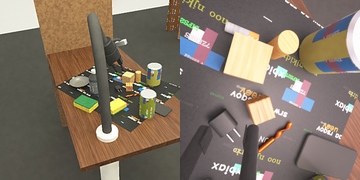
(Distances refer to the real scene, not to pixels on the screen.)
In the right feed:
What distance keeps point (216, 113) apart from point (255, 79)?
0.090 m

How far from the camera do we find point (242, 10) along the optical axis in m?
0.215

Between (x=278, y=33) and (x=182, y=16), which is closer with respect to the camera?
(x=182, y=16)

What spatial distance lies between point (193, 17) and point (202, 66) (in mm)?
68

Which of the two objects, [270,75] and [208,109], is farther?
[270,75]

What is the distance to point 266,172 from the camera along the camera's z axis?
25.2cm

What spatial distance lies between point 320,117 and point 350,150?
10.9 cm

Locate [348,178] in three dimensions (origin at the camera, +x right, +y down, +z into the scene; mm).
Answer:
(181, 205, 320)

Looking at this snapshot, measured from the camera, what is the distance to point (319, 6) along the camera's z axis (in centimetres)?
114.7

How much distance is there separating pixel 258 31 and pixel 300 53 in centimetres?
8.0

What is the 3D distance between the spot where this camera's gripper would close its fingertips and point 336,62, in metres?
0.151

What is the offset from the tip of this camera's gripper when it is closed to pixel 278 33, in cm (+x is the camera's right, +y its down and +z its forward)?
(5.1, -13.1, 11.6)

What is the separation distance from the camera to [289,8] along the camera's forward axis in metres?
0.239

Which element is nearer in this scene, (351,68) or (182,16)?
(351,68)

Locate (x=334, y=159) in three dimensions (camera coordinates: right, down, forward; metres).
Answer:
(0.136, 0.145, 0.290)

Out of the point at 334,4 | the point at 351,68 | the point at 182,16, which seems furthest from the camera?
the point at 334,4

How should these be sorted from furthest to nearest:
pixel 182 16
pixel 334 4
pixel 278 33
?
1. pixel 334 4
2. pixel 278 33
3. pixel 182 16

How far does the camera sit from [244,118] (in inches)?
9.09

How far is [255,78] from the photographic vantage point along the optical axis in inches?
7.04

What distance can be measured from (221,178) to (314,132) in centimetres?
18.7

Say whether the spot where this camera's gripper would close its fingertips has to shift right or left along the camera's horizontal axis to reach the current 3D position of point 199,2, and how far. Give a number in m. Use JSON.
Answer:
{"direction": "left", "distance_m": 0.064}

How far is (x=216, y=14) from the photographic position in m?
0.204

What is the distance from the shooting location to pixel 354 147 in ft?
1.039

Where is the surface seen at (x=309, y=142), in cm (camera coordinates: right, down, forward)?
(7.6, 10.1, 26.6)

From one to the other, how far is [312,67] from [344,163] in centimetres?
22.5

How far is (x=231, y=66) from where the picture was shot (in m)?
0.168
